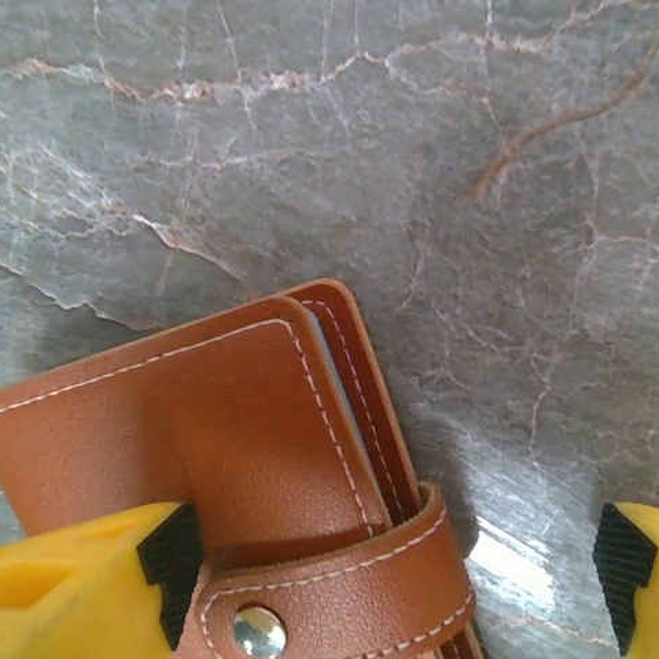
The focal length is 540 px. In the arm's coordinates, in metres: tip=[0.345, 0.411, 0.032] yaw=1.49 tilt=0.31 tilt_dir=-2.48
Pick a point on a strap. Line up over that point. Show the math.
Strap: pixel (349, 570)
Where the gripper would land: (397, 526)
Error right in the image ≈ -0.005 m
Error up in the image ≈ 0.000 m
Image right, in the arm's axes = (cos(yaw), sin(yaw)) = (cos(1.49), sin(1.49)) = (0.081, 0.997)
Image up, in the arm's axes = (-sin(yaw), cos(yaw)) = (-0.997, 0.081)
Move = error right * image right + error up * image up = -0.005 * (0.081, 0.997) + 0.000 * (-0.997, 0.081) = (0.000, -0.005) m
New position = tip + move = (0.345, 0.411) + (0.000, -0.005) = (0.345, 0.406) m
Length of the move = sqrt(0.000^2 + (-0.005)^2) = 0.005 m
Lined up before the move (within 0.02 m)? 0.005 < 0.02, so yes
